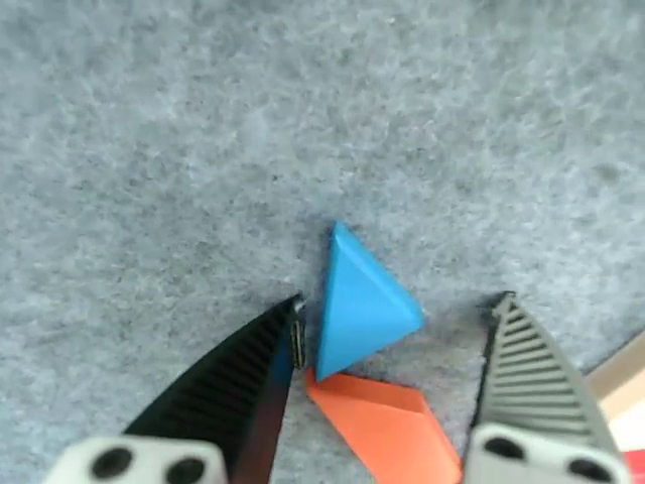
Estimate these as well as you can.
Please tell me the depth of the blue triangle located at x=358, y=304 as seen from the camera. Reply in plain English. Answer: Depth: 0.107 meters.
In this picture, how far from the camera is the spot at x=624, y=442? Reply in plain English. Answer: Roughly 0.142 meters from the viewpoint.
Depth reading at the spot at x=521, y=216? Reply in plain English. Answer: Maybe 0.104 meters.
What's the depth to the spot at x=161, y=39? Reply in plain English. Answer: I'd say 0.086 meters.
For this image, determine the depth of the spot at x=253, y=428. Reply in plain English. Answer: 0.087 meters or so.
How do the spot at x=534, y=69 and the spot at x=7, y=240 compare, which is closer to the camera? Reply in plain English. Answer: The spot at x=534, y=69 is closer.
